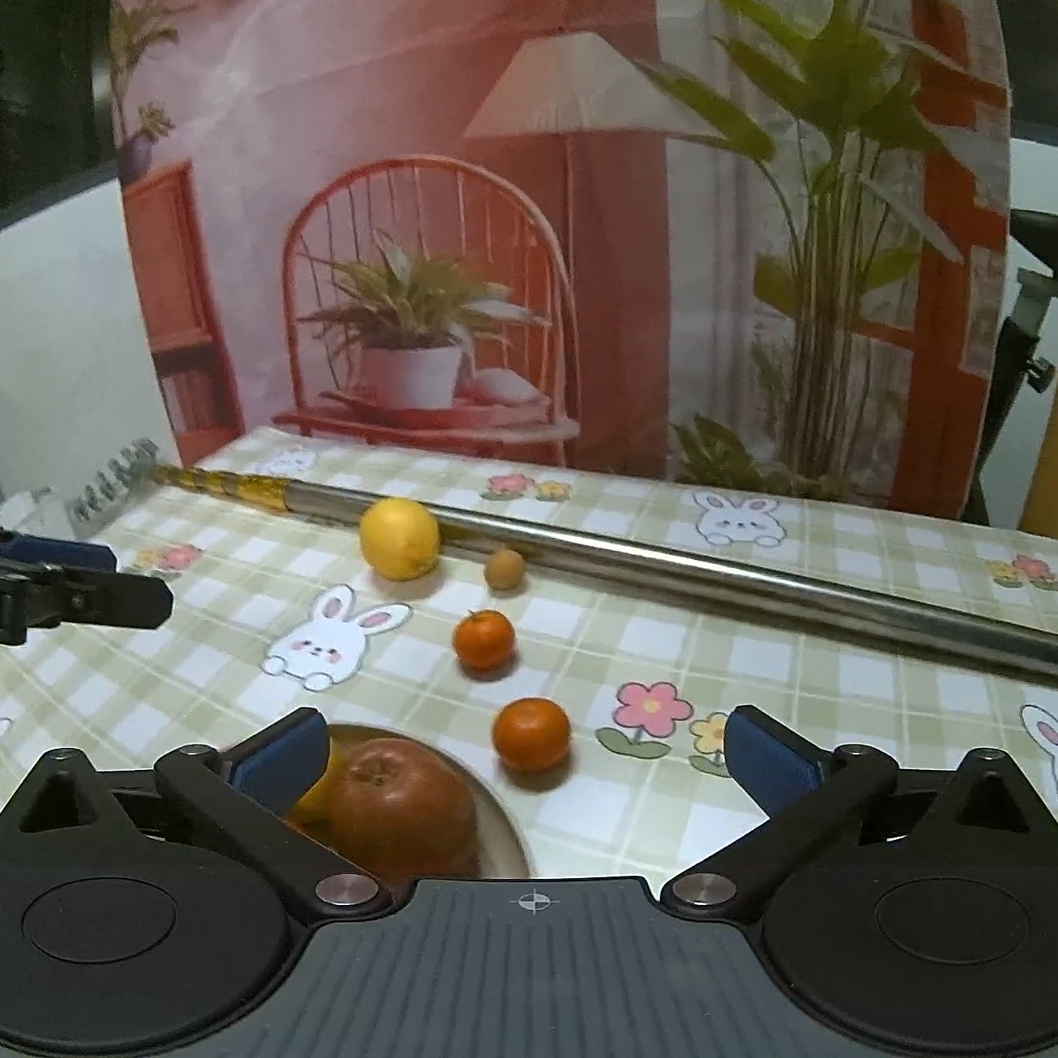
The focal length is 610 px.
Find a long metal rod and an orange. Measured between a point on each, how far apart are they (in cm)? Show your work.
Long metal rod: pixel (837, 611), depth ≈ 33.2 cm
Orange: pixel (530, 732), depth ≈ 27.1 cm
Offset across the image ≈ 19.1 cm
Depth offset = 33.2 − 27.1 = 6.1 cm
Total distance = √(offset across the image² + depth offset²) = √(19.1² + 6.1²) = 20.1 cm
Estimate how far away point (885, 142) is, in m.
0.421
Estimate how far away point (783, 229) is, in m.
0.520
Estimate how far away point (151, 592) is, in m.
0.181
